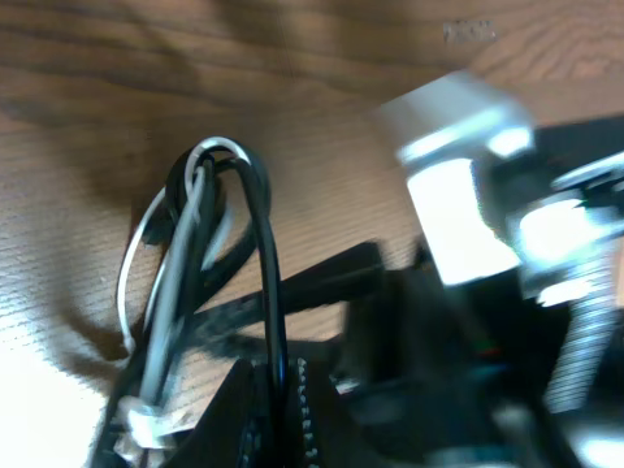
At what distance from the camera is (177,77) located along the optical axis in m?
0.207

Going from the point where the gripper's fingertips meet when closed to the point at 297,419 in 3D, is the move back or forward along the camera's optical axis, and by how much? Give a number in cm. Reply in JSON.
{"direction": "back", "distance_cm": 2.2}

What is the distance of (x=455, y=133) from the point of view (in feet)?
0.280

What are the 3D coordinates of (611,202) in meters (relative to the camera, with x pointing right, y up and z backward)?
(0.056, 0.006, -0.084)

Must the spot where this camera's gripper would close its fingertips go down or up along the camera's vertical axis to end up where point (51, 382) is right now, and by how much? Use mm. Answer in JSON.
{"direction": "down", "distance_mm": 36}

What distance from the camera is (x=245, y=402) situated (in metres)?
0.072

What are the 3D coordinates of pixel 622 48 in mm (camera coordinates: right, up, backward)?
(433, 260, -623)

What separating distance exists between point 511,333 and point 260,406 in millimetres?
74

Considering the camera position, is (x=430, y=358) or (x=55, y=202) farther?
(x=55, y=202)

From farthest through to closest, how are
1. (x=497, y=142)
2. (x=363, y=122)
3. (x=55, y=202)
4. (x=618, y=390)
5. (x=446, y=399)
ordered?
1. (x=363, y=122)
2. (x=55, y=202)
3. (x=618, y=390)
4. (x=446, y=399)
5. (x=497, y=142)

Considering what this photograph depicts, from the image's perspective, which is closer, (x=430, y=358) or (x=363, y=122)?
(x=430, y=358)

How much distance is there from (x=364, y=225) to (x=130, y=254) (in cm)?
17.3

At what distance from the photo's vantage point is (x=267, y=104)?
0.803 ft

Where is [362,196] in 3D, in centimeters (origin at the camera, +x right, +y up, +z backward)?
(3.6, 2.7, -31.2)

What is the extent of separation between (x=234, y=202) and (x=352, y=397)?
0.501 feet

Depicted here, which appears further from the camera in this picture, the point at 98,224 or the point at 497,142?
the point at 98,224

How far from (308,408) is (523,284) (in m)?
0.059

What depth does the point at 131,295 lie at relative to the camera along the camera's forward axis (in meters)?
0.208

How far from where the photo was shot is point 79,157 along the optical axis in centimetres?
18.2

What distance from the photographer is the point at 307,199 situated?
0.277 m

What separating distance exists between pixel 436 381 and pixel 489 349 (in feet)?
0.059

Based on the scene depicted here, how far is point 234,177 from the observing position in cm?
23.9

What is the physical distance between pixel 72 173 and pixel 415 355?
16.1 cm

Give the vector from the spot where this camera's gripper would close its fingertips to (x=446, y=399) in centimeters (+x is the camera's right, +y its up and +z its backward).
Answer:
(4.1, -0.7, -1.2)

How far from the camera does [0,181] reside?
164mm

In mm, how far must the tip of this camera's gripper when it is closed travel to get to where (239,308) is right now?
62

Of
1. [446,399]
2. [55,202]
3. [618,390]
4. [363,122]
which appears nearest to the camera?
[446,399]
